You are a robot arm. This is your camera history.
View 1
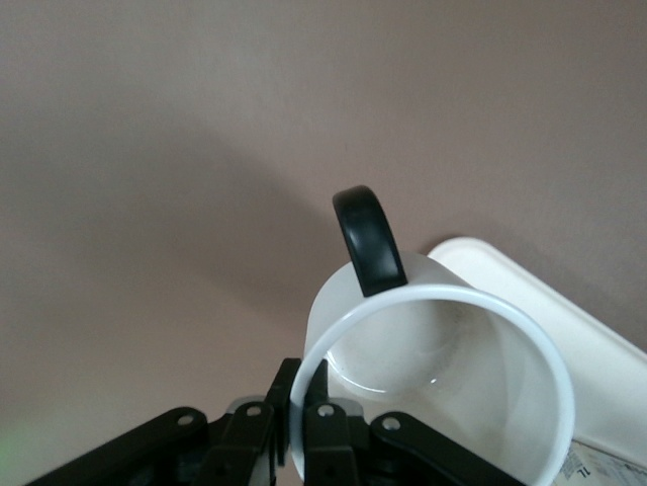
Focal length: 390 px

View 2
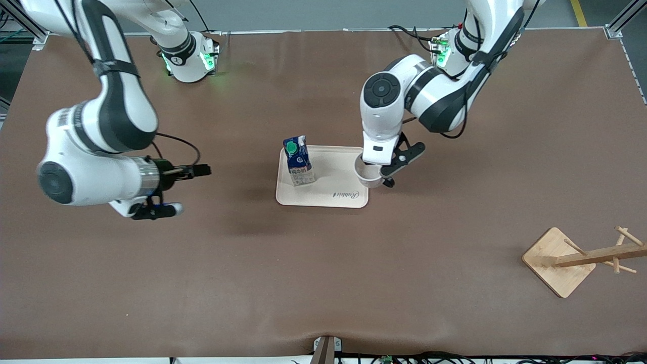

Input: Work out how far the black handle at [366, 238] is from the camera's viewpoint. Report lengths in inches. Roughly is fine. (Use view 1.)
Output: 5 inches
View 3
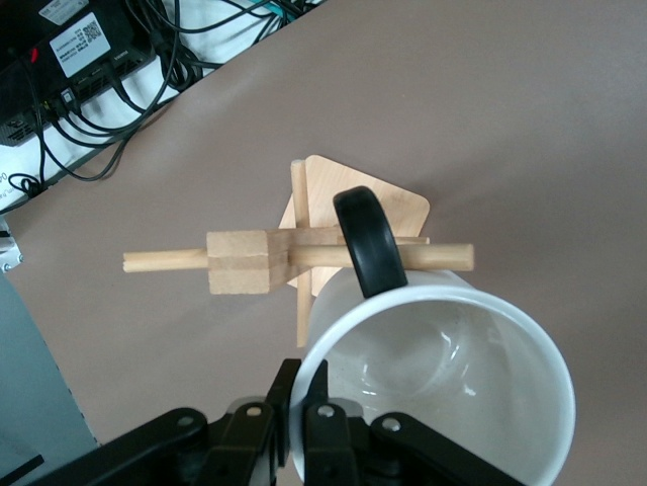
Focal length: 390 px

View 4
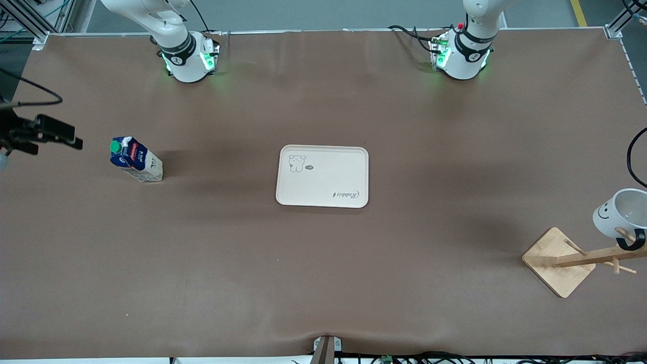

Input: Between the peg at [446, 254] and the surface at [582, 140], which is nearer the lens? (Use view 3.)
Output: The peg at [446, 254]
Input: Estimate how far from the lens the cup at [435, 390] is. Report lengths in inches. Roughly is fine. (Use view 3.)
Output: 8 inches
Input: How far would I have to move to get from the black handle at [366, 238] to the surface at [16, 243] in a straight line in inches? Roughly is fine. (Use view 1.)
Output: 16 inches
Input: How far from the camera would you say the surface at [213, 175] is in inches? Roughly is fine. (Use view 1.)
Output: 14 inches
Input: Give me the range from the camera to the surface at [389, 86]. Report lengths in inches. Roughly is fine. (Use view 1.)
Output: 12 inches
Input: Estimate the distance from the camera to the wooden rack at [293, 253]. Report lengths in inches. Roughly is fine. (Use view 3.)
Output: 7 inches
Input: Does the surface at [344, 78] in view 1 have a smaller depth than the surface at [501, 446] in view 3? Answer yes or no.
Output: No
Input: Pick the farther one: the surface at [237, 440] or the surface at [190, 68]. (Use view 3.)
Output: The surface at [190, 68]
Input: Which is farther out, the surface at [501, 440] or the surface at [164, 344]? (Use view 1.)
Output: The surface at [164, 344]
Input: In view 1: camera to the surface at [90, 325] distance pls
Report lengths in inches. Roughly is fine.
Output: 15 inches
